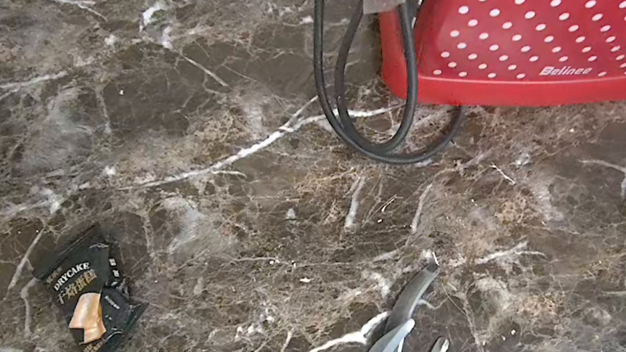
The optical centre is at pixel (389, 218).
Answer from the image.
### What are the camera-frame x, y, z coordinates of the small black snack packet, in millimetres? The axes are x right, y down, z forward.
[-204, 36, 330]

